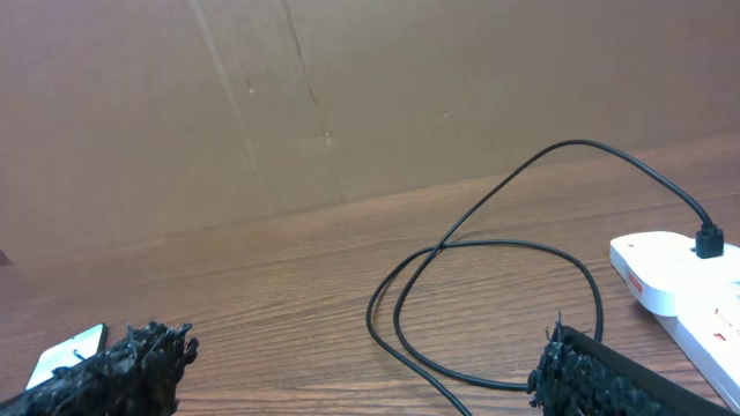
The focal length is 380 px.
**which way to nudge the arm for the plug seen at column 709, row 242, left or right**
right

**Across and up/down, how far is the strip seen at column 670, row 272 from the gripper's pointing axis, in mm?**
right 218 millimetres, then down 84 millimetres

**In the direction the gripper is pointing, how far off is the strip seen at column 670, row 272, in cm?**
15.4 centimetres

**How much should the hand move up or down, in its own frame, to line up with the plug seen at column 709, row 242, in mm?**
down 57 millimetres

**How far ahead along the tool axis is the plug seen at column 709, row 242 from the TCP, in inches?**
6.0 inches

